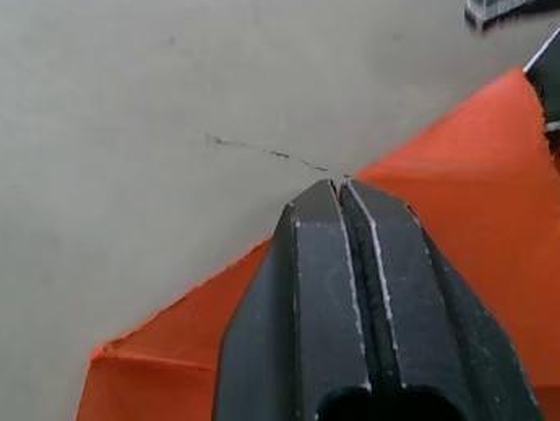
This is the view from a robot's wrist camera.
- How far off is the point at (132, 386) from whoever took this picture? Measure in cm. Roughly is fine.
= 9
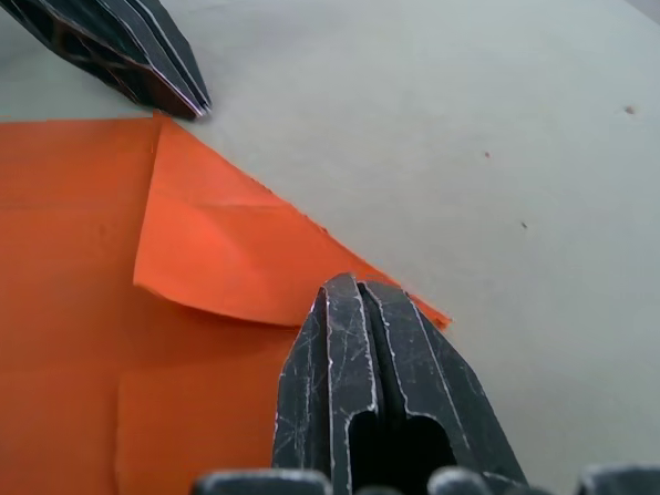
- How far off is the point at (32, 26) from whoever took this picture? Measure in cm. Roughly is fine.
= 12
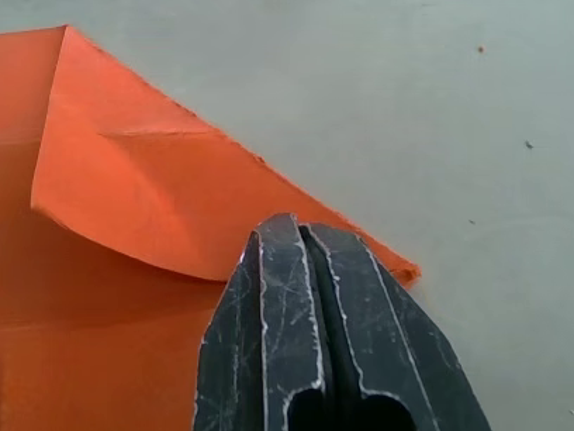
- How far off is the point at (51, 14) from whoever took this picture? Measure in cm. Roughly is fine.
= 15
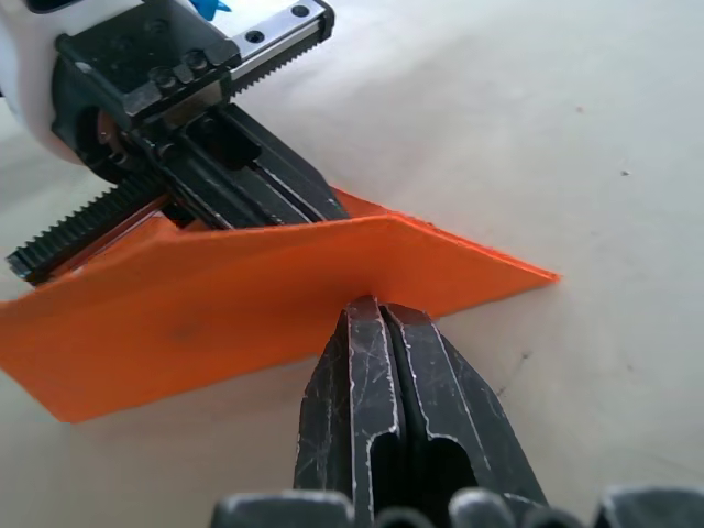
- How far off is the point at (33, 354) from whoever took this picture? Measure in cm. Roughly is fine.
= 10
